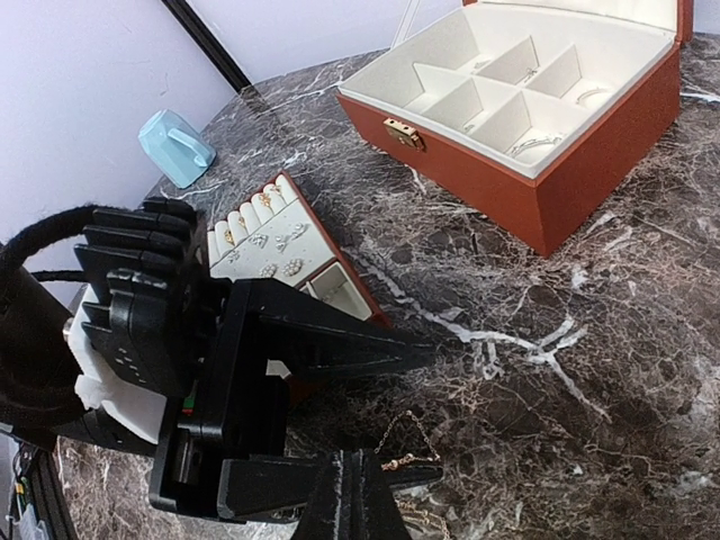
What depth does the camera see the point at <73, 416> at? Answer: approximately 13.8 centimetres
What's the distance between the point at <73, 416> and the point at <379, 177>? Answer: approximately 27.7 centimetres
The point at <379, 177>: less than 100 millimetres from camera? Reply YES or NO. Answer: NO
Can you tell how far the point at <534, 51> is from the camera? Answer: approximately 28.2 centimetres
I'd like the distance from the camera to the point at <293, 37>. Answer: approximately 60.4 centimetres
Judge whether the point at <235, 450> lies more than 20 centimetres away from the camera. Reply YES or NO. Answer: NO
